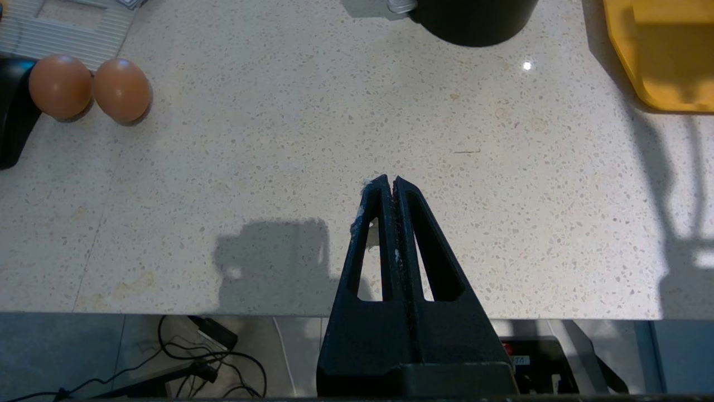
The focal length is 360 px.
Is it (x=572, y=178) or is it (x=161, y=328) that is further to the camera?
(x=161, y=328)

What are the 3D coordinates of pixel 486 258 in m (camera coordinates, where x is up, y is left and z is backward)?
(-0.050, -0.118, -0.319)

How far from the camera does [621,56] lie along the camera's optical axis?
34.7 cm

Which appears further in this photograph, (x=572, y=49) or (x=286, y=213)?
(x=572, y=49)

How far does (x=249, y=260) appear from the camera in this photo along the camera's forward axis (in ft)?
1.053

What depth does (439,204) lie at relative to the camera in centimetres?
33.2

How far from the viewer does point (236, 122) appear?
1.170ft

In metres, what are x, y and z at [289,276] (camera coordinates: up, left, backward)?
(-0.065, 0.059, -0.317)

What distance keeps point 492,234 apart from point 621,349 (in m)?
1.077

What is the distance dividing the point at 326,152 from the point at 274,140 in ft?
0.173

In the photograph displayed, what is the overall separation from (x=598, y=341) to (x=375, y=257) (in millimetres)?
1098

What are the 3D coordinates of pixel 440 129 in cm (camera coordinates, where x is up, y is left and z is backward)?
(7.3, -8.4, -35.3)

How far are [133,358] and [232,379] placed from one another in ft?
1.174

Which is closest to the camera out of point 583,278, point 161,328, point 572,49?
point 583,278

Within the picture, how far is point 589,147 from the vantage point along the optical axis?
1.139 ft

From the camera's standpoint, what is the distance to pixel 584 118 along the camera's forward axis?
356 mm

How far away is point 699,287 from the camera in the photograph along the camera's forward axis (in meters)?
0.311

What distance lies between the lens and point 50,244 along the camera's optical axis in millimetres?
326

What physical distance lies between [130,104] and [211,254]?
0.161m

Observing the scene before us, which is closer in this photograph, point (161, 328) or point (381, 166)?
point (381, 166)

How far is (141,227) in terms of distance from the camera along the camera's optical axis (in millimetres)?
330

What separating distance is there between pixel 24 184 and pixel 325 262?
0.303 meters

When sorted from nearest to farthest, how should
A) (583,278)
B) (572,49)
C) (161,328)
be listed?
1. (583,278)
2. (572,49)
3. (161,328)
